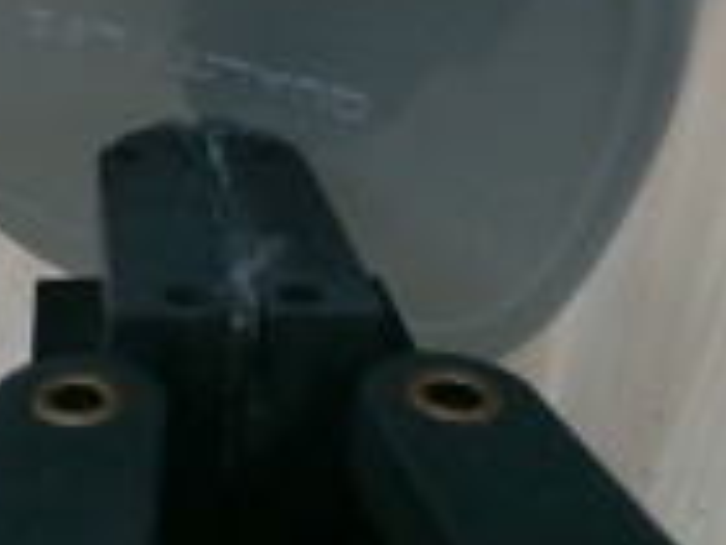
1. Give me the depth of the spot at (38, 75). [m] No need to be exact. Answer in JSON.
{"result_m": 0.13}
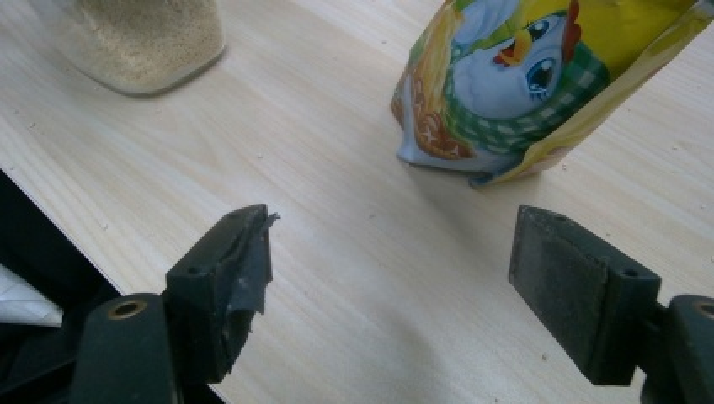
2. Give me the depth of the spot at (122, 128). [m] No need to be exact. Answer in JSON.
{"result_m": 0.18}
